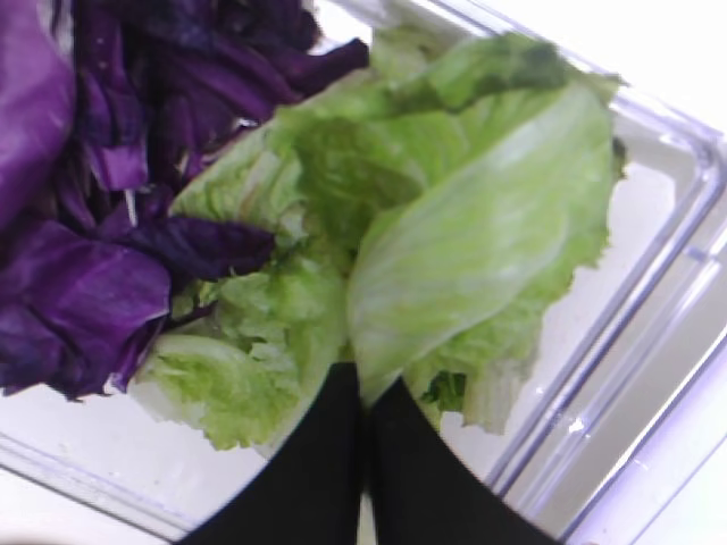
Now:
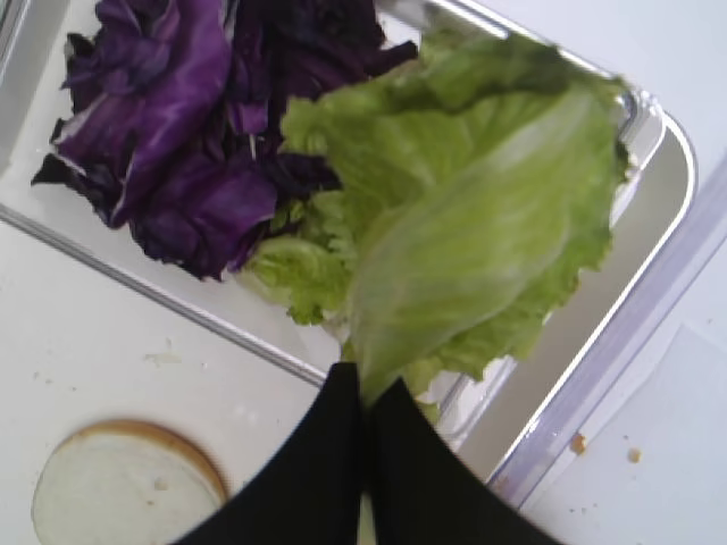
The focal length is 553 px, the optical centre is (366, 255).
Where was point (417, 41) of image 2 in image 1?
[368, 39]
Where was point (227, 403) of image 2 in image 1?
[149, 522]
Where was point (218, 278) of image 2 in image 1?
[101, 393]
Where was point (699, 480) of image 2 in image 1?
out of view
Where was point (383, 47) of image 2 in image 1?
[316, 49]
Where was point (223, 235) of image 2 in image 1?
[97, 339]
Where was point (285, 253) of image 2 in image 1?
[193, 357]
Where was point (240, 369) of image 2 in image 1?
[161, 481]
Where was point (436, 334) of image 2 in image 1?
moved
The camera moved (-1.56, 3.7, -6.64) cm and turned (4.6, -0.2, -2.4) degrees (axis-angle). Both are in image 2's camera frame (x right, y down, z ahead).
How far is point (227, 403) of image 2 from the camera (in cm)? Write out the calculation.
In image 1: (149, 522)
Lens distortion: small
Corrected for the turn = (149, 522) rotated by (-4.6, 0.2, 2.4) degrees = (130, 569)
Disparity in y = 569 - 403 = 166 px
Pixels from centre = 569 - 255 = 314 px
Depth = (focal length * move down - pixels from centre * move ahead) / disparity = (553 * 3.7 - 314 * (-6.64)) / 166 = (2046.1 - (-2084.96)) / 166 = 4131.06 / 166 = 24.9 cm
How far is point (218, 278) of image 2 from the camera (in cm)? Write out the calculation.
In image 1: (101, 393)
Lens distortion: small
Corrected for the turn = (101, 393) rotated by (-4.6, 0.2, 2.4) degrees = (91, 429)
Disparity in y = 429 - 278 = 151 px
Pixels from centre = 429 - 255 = 174 px
Depth = (focal length * move down - pixels from centre * move ahead) / disparity = (553 * 3.7 - 174 * (-6.64)) / 151 = (2046.1 - (-1155.36)) / 151 = 3201.46 / 151 = 21.2 cm
